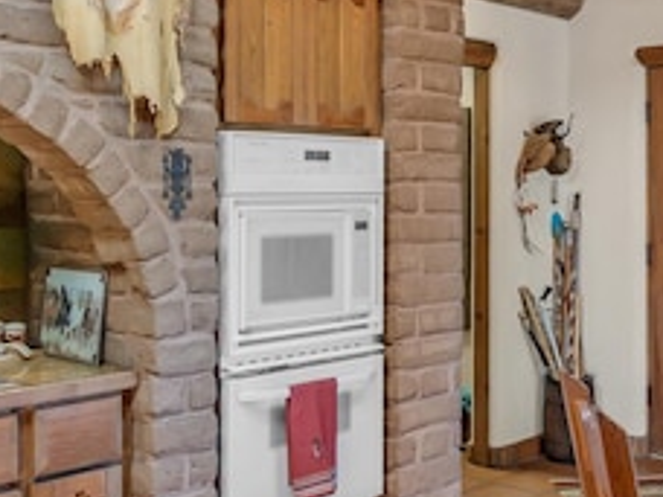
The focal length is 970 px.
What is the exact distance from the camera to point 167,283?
9.04 ft

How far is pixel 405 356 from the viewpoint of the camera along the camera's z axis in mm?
3396

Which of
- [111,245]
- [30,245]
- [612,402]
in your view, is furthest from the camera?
[612,402]

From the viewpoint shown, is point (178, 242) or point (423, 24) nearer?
point (178, 242)

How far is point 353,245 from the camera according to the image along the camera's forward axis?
10.6 feet

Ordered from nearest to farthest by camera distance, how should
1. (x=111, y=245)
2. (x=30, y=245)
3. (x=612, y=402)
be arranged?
(x=111, y=245), (x=30, y=245), (x=612, y=402)

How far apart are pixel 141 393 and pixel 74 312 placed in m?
0.39

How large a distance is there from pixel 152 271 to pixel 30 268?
0.73 m

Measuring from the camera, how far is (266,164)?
2985 mm

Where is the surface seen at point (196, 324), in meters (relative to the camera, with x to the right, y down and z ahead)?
(-0.38, 0.22, 2.84)

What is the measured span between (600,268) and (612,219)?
0.91ft

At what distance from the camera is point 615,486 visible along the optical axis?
1684mm

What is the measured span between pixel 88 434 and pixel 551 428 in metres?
3.03

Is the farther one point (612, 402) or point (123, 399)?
point (612, 402)

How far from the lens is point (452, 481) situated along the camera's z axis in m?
3.61

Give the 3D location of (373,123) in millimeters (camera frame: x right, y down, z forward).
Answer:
(151, -431, 3325)

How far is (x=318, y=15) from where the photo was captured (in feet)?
10.3

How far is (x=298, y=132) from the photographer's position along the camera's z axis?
3.11 m

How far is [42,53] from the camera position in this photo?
2.48m

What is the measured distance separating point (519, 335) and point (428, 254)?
5.83 feet

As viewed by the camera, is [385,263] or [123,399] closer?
[123,399]

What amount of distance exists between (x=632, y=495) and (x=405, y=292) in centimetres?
175

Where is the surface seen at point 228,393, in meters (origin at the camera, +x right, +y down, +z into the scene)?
(-0.30, 0.43, 2.93)
